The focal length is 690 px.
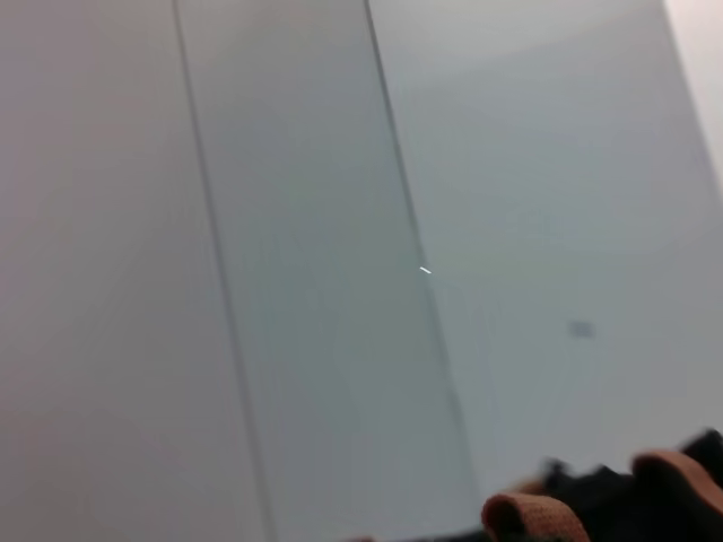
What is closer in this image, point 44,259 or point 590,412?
point 44,259

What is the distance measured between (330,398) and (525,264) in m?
0.338

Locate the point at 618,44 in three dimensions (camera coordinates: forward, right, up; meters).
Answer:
(0.883, 0.336, 0.292)

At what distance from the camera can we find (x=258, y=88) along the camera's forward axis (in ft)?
2.672

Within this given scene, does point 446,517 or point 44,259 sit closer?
point 44,259

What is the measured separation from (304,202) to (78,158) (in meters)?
0.282

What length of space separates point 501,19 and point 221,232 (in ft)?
1.683

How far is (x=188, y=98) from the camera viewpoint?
2.386ft

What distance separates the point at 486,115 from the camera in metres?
0.954

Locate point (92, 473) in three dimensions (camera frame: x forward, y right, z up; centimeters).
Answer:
(54.6, -20.6, -15.7)

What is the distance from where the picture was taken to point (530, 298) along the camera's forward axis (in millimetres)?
919

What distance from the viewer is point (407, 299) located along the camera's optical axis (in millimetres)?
912

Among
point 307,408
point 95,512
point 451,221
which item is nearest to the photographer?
point 95,512

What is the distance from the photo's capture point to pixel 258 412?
68.7 cm

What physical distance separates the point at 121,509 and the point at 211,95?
0.433 m

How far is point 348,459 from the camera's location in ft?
2.489

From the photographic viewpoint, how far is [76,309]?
57.0 centimetres

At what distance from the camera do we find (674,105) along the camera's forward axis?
0.852 m

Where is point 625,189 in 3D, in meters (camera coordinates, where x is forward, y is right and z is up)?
(0.872, 0.341, 0.107)

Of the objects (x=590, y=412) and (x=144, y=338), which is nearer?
(x=144, y=338)

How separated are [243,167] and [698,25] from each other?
63.6cm

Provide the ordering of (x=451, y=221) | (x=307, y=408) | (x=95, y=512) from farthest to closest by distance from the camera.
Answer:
(x=451, y=221), (x=307, y=408), (x=95, y=512)

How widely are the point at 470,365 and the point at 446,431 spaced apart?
105 millimetres
